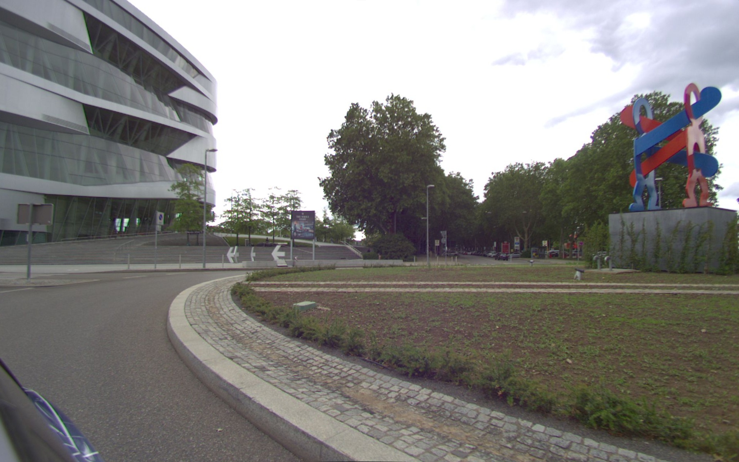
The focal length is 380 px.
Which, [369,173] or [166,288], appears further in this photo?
[369,173]

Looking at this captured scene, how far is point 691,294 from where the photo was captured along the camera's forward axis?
26.2ft

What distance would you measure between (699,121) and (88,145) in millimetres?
80978

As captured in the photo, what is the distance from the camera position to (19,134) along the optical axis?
56708 millimetres

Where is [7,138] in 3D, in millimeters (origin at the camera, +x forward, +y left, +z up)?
(55146, 51206, 12702)

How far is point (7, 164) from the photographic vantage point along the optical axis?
54423 millimetres

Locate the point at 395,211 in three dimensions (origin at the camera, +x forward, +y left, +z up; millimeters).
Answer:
(54789, -4496, 2586)

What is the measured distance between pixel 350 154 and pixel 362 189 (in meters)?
5.22

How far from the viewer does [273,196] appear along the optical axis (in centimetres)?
7591

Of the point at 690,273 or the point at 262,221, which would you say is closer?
the point at 690,273

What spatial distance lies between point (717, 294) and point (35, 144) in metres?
77.8

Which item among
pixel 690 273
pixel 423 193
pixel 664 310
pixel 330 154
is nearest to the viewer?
pixel 664 310

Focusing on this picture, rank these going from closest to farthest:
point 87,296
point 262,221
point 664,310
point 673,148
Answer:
point 664,310 → point 87,296 → point 673,148 → point 262,221

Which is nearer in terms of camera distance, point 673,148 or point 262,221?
point 673,148

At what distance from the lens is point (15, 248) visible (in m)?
51.1

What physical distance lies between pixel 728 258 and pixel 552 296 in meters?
9.39

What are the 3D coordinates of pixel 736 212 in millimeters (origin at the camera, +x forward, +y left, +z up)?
(14729, -14284, 648)

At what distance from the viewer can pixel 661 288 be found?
9.01 m

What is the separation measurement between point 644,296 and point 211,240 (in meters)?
76.4

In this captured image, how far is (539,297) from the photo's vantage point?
25.8 feet

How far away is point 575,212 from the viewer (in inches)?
2217

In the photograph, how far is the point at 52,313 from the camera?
25.7 ft

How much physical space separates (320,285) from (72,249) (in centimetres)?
5329
